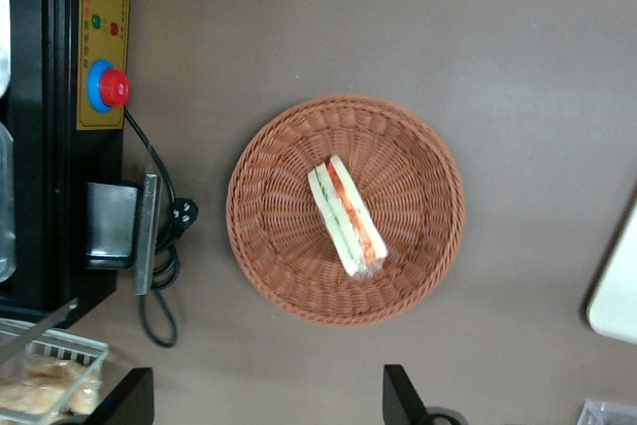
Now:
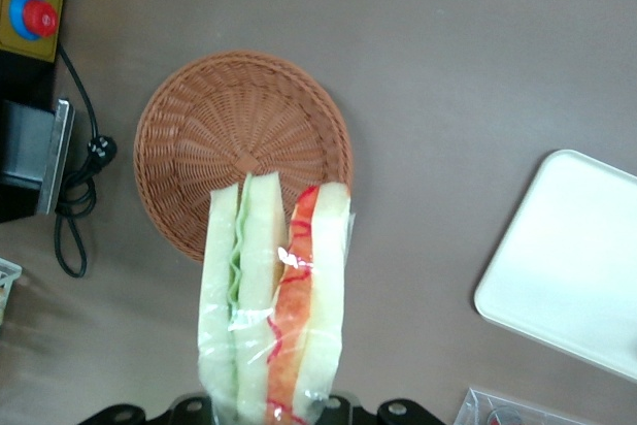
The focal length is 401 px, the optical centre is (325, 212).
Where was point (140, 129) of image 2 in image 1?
[232, 190]
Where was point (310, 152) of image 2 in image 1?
[409, 189]
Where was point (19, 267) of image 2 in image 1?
[104, 345]
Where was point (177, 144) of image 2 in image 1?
[265, 198]
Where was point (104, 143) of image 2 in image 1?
[186, 207]
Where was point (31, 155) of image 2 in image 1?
[114, 232]
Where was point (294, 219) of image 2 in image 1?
moved
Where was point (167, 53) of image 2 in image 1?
[242, 102]
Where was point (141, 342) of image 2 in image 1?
[241, 403]
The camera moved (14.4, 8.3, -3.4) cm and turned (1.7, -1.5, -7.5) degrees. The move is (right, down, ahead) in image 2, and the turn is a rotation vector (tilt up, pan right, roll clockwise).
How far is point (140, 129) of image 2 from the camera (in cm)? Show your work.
In image 1: (232, 190)
Lens distortion: small
With the camera's turn undone = (232, 190) rotated by (-1.7, 1.5, 7.5) degrees = (246, 191)
Parallax in x = 246 - 140 = 106 px
Pixels from centre = 246 - 325 = -79 px
Depth = (focal length · move right - pixels from centre · move ahead) / parallax = (401 · 14.4 - (-79) · (-3.4)) / 106 = (5774.4 - 268.6) / 106 = 5505.8 / 106 = 51.9 cm
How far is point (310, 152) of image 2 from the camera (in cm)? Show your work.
In image 1: (409, 189)
Lens distortion: small
With the camera's turn undone = (409, 189) rotated by (-1.7, 1.5, 7.5) degrees = (421, 213)
Parallax in x = 421 - 310 = 111 px
Pixels from centre = 421 - 325 = 96 px
Depth = (focal length · move right - pixels from centre · move ahead) / parallax = (401 · 14.4 - 96 · (-3.4)) / 111 = (5774.4 - (-326.4)) / 111 = 6100.8 / 111 = 55.0 cm
